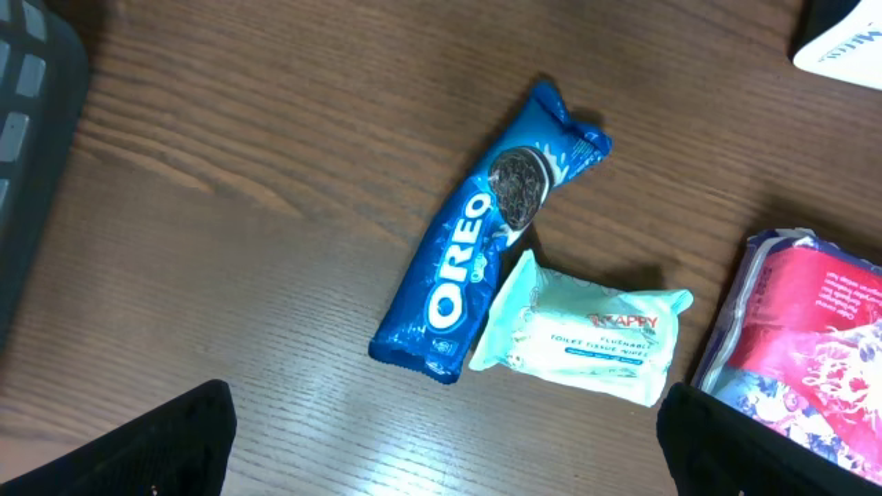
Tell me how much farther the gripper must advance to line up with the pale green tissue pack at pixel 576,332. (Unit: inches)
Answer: 5.6in along the approach axis.
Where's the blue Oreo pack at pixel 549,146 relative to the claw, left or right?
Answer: Right!
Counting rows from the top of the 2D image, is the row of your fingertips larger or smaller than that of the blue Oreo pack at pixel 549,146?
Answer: The row number is larger for the fingertips.
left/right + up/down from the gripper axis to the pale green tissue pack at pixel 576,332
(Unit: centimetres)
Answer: Move 7.7cm right and 8.6cm down.
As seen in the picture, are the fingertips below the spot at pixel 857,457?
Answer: No.
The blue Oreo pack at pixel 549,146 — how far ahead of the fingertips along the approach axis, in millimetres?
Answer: Close to 191mm.
